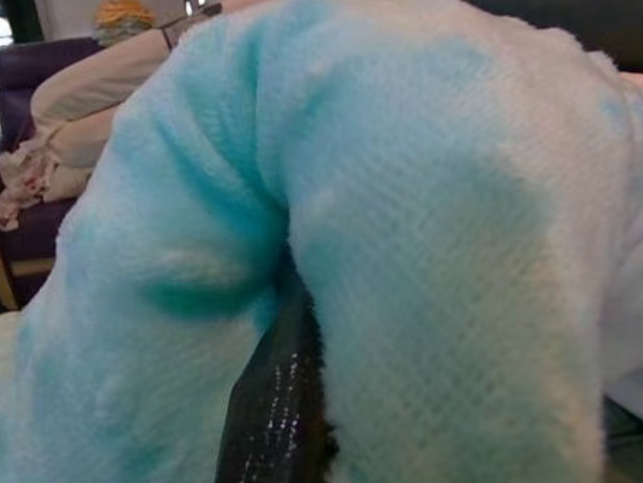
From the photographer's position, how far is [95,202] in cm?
9.1

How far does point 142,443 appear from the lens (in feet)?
0.277

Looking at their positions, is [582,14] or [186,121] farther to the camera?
[582,14]

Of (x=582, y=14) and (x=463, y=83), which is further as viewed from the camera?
(x=582, y=14)

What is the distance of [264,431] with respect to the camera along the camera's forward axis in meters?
0.065

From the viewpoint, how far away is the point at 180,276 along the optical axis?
8.3cm

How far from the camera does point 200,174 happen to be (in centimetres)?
8.6

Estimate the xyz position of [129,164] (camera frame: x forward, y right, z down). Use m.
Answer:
(0.090, -0.030, -0.012)

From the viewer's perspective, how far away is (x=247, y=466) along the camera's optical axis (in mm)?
65

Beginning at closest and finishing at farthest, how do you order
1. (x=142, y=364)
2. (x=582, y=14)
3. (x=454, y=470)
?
(x=454, y=470)
(x=142, y=364)
(x=582, y=14)

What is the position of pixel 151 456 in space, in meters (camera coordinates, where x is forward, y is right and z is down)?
(0.085, -0.024, 0.031)

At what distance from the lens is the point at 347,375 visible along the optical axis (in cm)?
6.1

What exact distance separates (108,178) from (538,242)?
6.6 cm

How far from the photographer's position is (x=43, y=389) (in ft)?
0.296

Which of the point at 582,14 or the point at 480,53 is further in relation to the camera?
the point at 582,14

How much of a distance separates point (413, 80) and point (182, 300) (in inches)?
1.78

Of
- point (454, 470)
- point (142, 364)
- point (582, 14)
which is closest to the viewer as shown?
point (454, 470)

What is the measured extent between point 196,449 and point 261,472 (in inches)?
1.04

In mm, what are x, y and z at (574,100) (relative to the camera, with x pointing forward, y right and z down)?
(65, 29, -16)

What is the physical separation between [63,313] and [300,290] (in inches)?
1.53

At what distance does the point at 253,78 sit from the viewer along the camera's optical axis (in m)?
0.083

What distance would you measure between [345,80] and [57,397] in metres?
0.063
